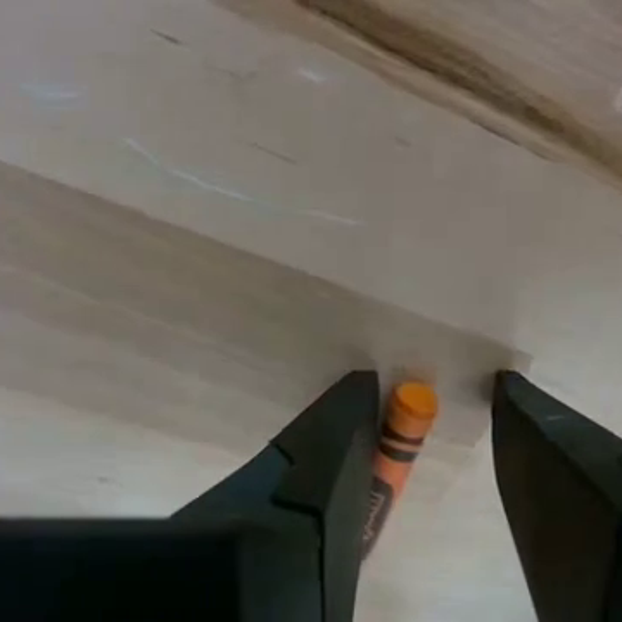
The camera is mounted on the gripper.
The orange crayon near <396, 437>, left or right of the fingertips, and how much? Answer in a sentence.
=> In the left-right direction, the orange crayon near <396, 437> is displaced from the claw by 0.9 centimetres to the left.
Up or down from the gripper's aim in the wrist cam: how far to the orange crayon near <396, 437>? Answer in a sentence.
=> The up/down offset of the orange crayon near <396, 437> from the tool axis, in the gripper's own frame, is 0.5 centimetres down.
